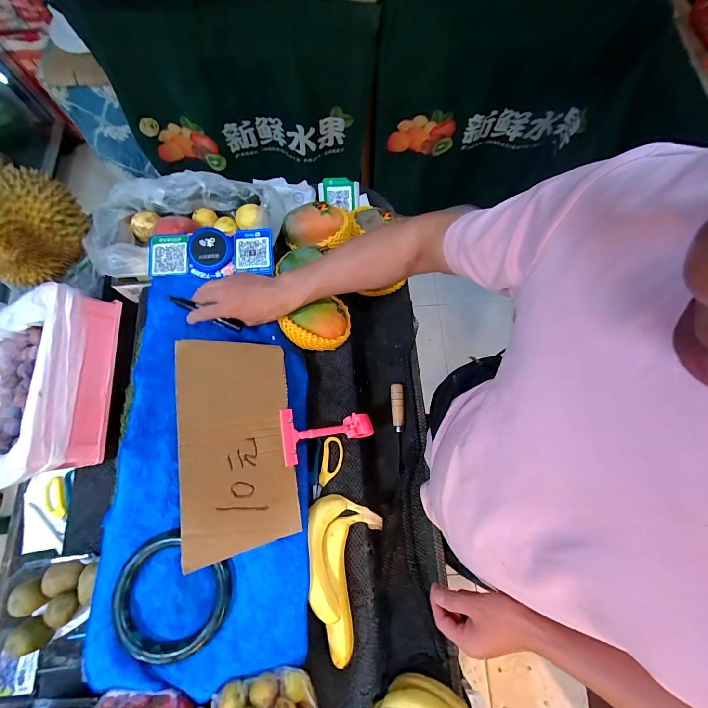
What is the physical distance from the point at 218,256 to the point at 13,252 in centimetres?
30.8

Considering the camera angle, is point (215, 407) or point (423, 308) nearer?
point (215, 407)

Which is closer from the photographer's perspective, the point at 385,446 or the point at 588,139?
the point at 385,446

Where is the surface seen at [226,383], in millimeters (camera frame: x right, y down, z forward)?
(-186, 43, 473)

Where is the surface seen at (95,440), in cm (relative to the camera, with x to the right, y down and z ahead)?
(-43.7, 14.7, 55.0)

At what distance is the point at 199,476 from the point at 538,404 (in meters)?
0.391

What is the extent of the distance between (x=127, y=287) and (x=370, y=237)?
475 mm

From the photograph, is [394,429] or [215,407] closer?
[215,407]

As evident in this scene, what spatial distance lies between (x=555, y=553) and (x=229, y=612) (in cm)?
42.5

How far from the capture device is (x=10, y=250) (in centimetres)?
52.4

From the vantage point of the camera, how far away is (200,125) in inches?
52.76

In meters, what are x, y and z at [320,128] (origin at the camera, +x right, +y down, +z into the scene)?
(-0.138, -0.927, 1.340)

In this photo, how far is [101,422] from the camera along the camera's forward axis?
0.560 meters

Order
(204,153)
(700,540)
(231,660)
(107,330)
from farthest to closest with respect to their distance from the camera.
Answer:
(204,153) > (107,330) > (231,660) > (700,540)

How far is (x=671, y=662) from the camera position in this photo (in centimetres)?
19.9

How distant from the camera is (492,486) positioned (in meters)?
0.344

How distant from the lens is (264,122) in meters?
1.334

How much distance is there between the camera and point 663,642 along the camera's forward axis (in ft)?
0.653

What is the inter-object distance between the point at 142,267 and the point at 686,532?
76.7cm

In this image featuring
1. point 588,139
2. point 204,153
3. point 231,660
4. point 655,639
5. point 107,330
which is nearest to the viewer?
point 655,639

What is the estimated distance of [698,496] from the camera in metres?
0.174

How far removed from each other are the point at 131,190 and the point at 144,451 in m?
0.521

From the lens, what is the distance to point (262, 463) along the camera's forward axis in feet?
1.548
